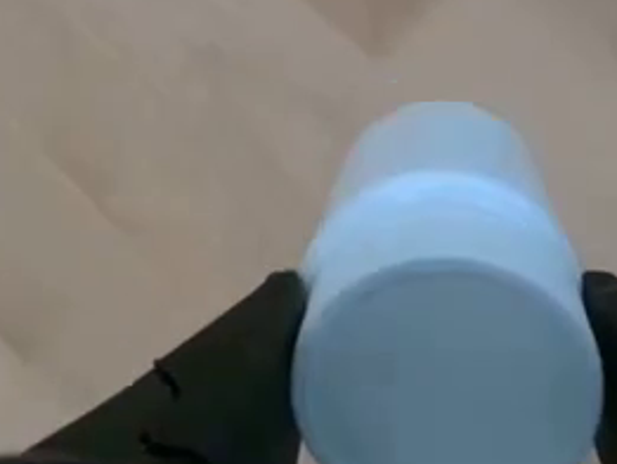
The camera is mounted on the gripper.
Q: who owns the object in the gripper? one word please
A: unknown
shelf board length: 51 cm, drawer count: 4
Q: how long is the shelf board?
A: the shelf board is 51 cm long.
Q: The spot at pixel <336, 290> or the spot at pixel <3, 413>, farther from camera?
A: The spot at pixel <3, 413>
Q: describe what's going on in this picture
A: a dark two-fingered gripper has a pale, rounded, cup-like object between its fingers. behind it is a plain tan surface with some faint creases and shading. nothing else really stands out.
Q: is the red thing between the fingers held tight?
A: the thing between the fingers is actually light blue, not red.
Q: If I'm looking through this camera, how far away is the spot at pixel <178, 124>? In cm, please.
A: About 25.1 cm
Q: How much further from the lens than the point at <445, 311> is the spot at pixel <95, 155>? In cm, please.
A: About 17.3 cm
